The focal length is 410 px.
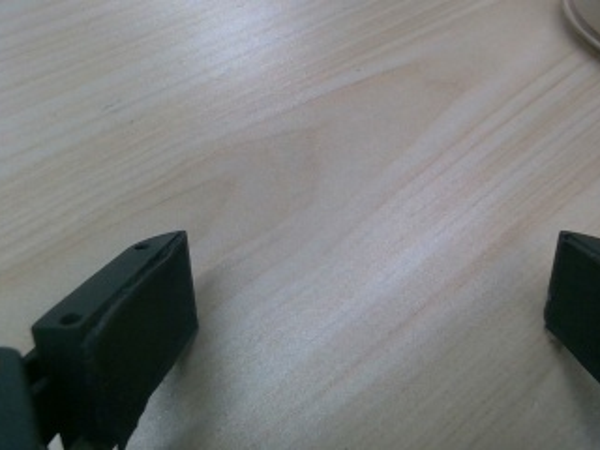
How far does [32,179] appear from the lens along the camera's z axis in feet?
0.47

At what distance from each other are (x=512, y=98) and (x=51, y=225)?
0.554 ft

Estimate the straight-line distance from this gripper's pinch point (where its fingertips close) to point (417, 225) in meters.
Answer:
0.03

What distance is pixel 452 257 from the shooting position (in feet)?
0.41

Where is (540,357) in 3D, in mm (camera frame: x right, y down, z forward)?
(68, 37, 110)

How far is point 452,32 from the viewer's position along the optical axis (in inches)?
6.62

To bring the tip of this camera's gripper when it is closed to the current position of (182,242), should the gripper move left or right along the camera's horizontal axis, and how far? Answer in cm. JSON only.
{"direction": "left", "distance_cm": 4.2}

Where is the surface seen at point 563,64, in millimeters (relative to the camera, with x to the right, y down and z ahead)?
(108, -66, 158)

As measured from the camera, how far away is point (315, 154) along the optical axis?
0.14 meters

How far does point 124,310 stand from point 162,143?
91 mm

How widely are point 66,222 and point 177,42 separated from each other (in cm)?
8.6

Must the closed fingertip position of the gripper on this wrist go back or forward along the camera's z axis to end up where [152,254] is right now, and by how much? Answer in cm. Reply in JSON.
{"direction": "back", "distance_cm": 3.2}

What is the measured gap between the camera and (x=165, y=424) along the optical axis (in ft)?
0.30

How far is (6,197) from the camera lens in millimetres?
140

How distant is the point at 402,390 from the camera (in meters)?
0.11

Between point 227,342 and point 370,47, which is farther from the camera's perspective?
point 370,47

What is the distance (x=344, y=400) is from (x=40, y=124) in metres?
0.14

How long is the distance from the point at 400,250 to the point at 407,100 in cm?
6.2

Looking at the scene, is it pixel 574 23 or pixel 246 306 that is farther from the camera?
pixel 574 23

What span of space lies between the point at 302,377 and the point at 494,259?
0.07 meters

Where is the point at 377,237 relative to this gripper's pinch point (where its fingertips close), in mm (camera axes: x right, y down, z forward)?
(7, -4, 15)

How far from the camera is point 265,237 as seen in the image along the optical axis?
13.0 cm

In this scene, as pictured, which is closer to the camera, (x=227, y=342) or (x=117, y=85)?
(x=227, y=342)

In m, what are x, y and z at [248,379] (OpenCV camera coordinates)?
(-0.014, 0.042, 0.111)

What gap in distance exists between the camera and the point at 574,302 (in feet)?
0.27
